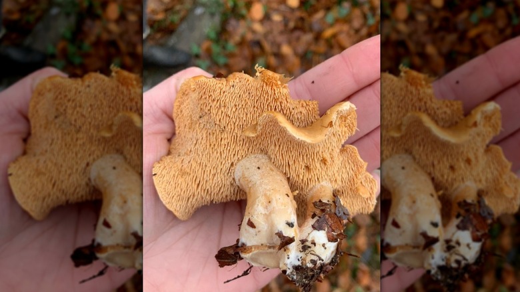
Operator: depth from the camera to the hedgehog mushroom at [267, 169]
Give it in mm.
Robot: Approx. 242 mm
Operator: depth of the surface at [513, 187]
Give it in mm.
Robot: Approx. 267 mm
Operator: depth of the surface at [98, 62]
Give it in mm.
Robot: Approx. 270 mm
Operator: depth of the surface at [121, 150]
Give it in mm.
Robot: Approx. 261 mm
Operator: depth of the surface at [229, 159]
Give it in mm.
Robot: Approx. 246 mm
